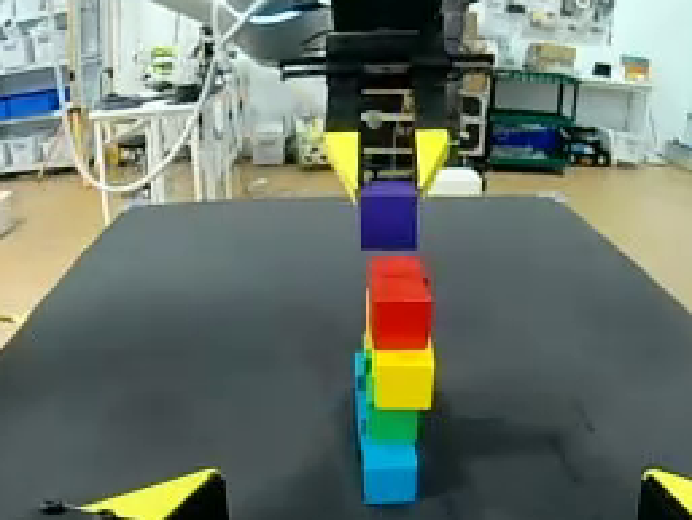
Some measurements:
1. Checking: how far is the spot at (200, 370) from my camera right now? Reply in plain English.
Estimated at 1.5 feet.
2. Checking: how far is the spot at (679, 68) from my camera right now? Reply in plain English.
Estimated at 14.1 feet.
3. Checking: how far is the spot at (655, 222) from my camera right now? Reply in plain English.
Estimated at 9.9 feet.
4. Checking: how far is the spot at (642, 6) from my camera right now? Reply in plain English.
Estimated at 13.6 feet.
